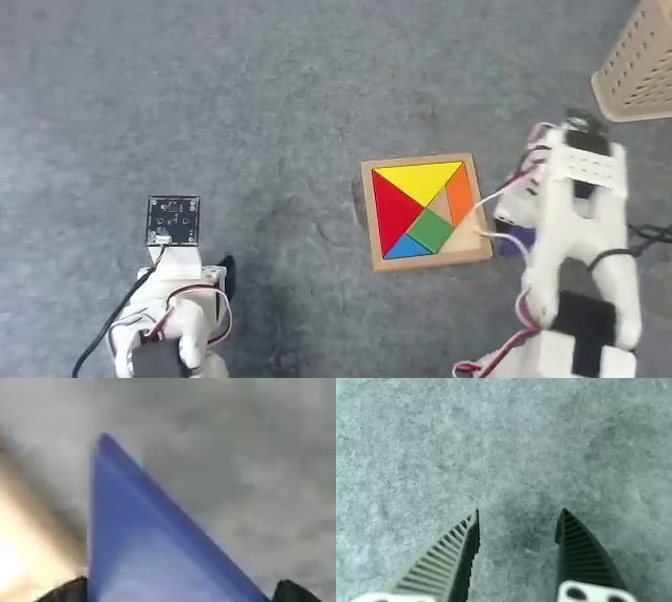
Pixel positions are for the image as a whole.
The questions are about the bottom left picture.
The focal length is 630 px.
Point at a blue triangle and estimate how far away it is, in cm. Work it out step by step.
Location: (153, 584)
Endpoints: (88, 583), (255, 585)
Span in pixels = √((255 − 88)² + (585 − 583)²) = 167 px
Physical span ≈ 3.1 cm
Depth = focal length × physical span ÷ span in pixels = 630 × 3.1 ÷ 167 = 11.7 cm
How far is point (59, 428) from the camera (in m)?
0.138
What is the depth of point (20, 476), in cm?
14.4
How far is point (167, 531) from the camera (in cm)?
10.8
